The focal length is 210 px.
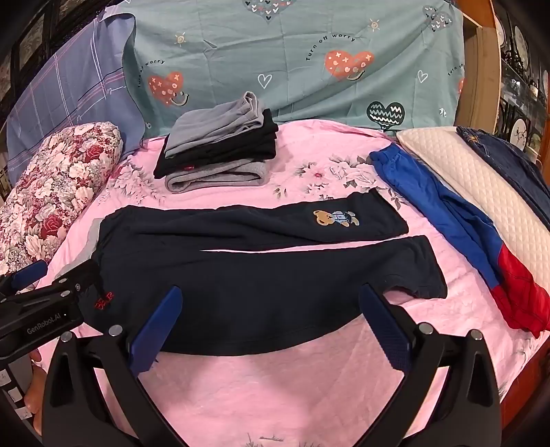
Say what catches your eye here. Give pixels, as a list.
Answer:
- quilted cream pillow (481, 206)

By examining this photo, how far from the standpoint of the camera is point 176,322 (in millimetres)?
237

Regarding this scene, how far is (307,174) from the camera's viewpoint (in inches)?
18.67

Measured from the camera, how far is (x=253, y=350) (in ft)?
0.696

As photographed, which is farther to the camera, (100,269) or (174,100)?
(174,100)

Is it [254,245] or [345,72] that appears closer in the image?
[254,245]

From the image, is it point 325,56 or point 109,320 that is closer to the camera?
point 109,320

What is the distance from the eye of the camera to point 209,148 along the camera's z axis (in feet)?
1.290

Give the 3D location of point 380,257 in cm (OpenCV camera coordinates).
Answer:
(16.0, 4.9, 28.3)

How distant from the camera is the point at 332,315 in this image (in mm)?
228

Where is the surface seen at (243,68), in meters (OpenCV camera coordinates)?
(-0.089, -0.478, 0.516)

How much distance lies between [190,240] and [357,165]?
1.391ft

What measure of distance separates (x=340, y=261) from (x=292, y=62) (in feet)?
1.910

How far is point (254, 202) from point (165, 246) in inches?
7.62

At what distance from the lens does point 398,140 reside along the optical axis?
0.569 meters

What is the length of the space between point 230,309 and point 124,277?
0.202 metres

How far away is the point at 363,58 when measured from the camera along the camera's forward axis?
1.474ft

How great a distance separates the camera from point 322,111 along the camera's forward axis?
0.602 meters
